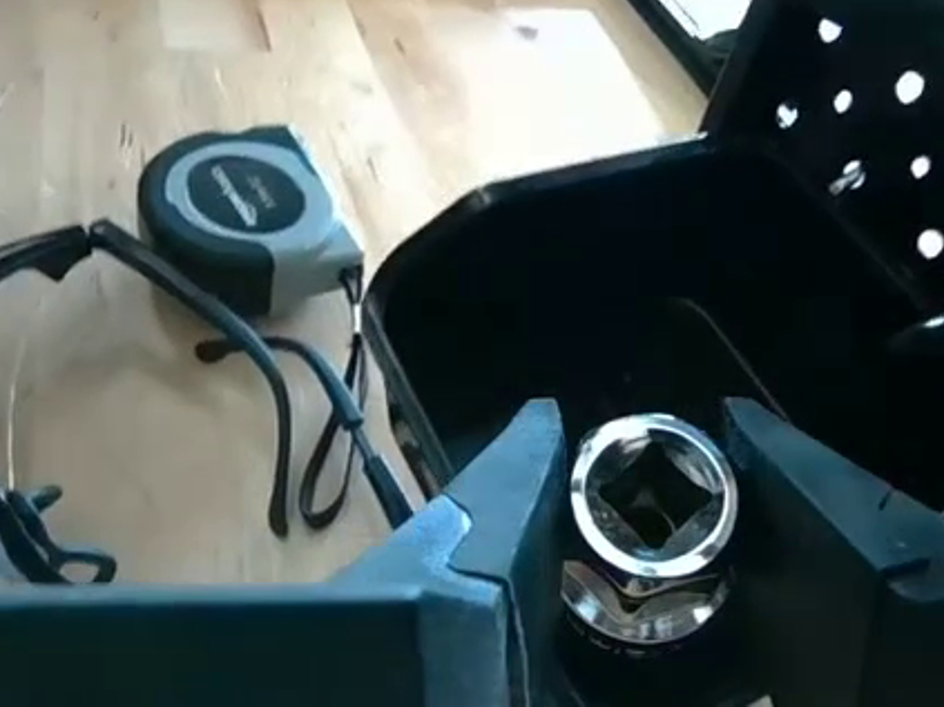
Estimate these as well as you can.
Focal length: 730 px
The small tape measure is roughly 5.5 centimeters across.
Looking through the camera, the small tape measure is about 21.7 centimeters away.
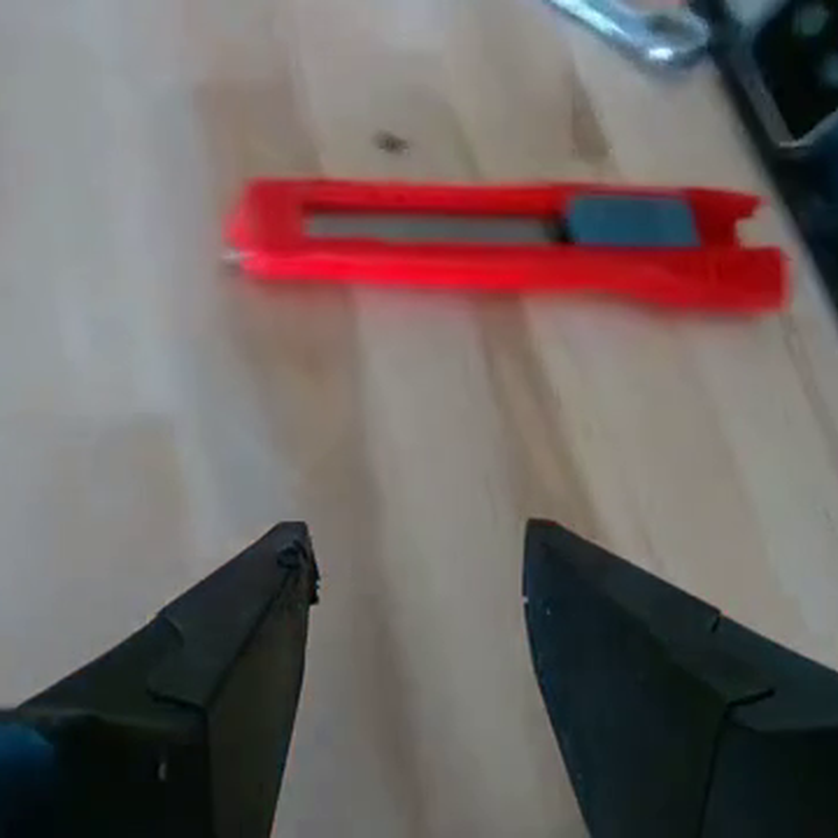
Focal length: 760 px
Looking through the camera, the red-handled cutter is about 18.7 centimeters away.
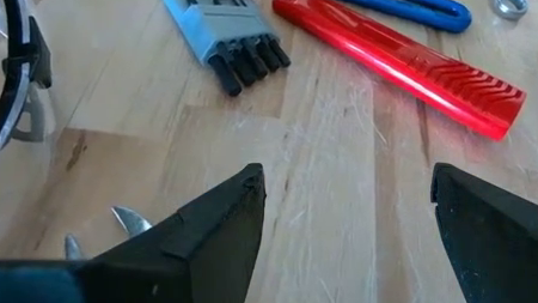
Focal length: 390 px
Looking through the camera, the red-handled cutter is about 18.5 centimeters away.
